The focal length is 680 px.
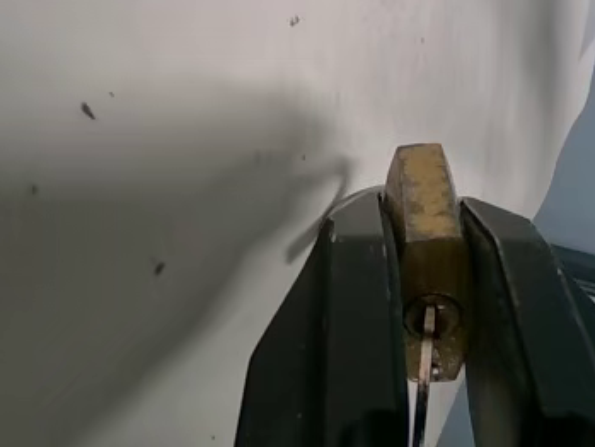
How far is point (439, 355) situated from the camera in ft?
0.292

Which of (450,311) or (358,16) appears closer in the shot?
(450,311)

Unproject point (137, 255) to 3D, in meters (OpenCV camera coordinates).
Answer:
(-0.020, 0.004, 0.087)

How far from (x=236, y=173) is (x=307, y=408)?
0.045 meters

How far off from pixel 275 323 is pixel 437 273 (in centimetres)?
2.4

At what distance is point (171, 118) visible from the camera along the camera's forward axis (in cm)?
8.6

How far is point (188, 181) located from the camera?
9.2 cm

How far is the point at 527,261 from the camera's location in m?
0.077

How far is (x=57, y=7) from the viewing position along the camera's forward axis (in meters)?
0.070

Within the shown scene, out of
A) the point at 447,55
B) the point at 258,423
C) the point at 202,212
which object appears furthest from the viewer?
the point at 447,55

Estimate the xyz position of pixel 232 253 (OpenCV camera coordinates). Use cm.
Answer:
(-1.0, 0.4, 10.5)

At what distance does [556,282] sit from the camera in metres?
0.075

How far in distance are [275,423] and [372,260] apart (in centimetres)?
2.2

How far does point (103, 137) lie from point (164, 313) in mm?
27

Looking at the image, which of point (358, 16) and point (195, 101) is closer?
point (195, 101)

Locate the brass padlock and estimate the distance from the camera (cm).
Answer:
[423,238], 8.6 cm

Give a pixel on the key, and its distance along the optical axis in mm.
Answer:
[421,383], 90 mm

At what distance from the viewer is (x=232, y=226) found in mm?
104

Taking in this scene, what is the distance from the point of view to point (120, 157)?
0.081 metres
